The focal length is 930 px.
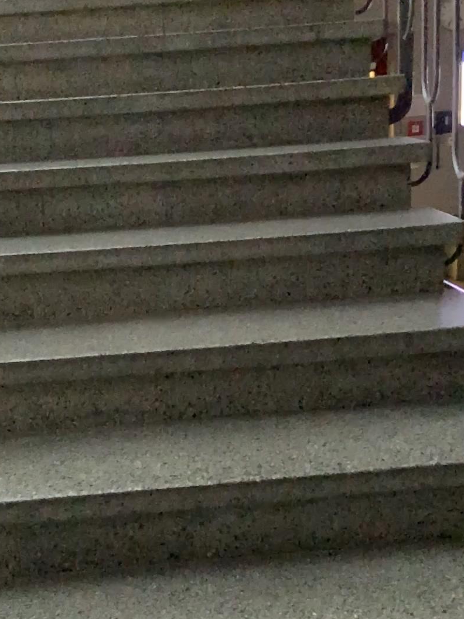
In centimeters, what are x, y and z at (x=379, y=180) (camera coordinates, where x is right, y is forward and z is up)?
(37, 238, 32)

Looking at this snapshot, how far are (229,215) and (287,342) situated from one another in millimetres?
582

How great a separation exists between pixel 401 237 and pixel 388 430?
1.84 feet

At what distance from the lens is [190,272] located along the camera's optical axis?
208 centimetres

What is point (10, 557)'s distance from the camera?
154cm

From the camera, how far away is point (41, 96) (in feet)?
8.93

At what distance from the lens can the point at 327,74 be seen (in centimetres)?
273

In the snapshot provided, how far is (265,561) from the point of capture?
1566mm

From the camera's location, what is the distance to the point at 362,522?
5.20 ft

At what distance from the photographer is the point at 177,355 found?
1.82 meters

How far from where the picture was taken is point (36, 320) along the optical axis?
6.62 ft

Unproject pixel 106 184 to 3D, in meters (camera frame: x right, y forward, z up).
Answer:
(-0.32, 2.37, 0.31)

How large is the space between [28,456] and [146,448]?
217 millimetres

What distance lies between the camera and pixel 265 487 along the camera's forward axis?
1542 mm

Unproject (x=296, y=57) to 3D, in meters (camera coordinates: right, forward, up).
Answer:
(0.19, 2.80, 0.74)
